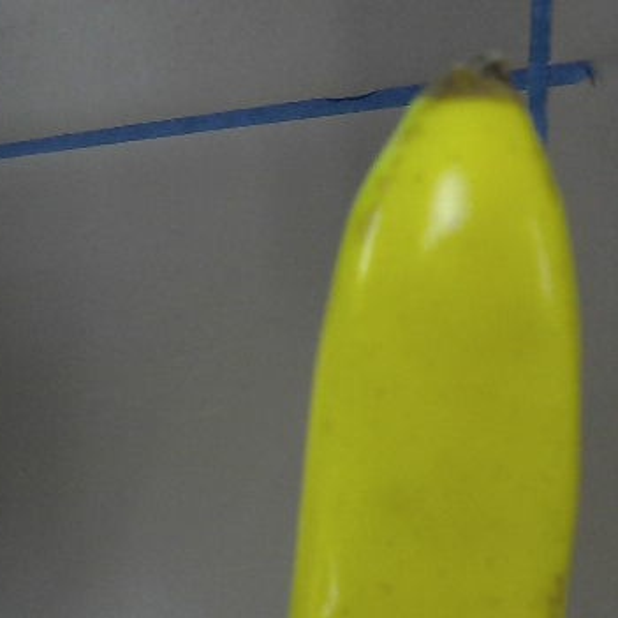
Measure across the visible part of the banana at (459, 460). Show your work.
Actual size ~ 3.8 cm
Edges: (307, 443), (580, 475)
Apparent size = sqrt((580 - 307)**2 + (475 - 443)**2) = 275 px
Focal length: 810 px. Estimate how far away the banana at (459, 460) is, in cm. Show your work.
Distance from the camera = focal length * actual size / apparent size = 810 * 3.8 / 275 = 11.2 cm
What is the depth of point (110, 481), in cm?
52.2
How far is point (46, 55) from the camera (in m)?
0.534
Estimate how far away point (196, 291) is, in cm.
48.4
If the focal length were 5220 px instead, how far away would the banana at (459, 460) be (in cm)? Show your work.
Distance from the camera = focal length * actual size / apparent size = 5220 * 3.8 / 275 = 72.1 cm
